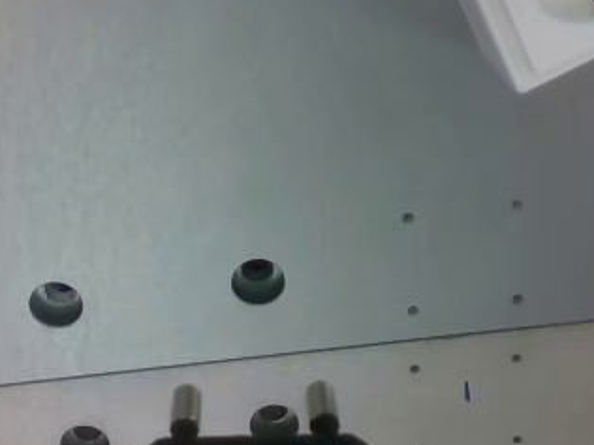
Prompt: the depth at pixel (x=335, y=316) in inches? Digits only.
Response: 15.6

Prompt: So how far away from us is pixel (x=510, y=216) in this picture in inches? Digits only.
Response: 15.2

Prompt: What depth would a depth sensor at the camera report for pixel (x=546, y=38) in inches? Digits only.
Response: 12.1

Prompt: What distance is there between the grey metal plate at (x=98, y=62) and pixel (x=482, y=188) in inches? Digits only.
Response: 5.2

Prompt: Estimate the distance that separates pixel (x=335, y=316) and pixel (x=450, y=134). In inches, please. Digits only.
Response: 3.0

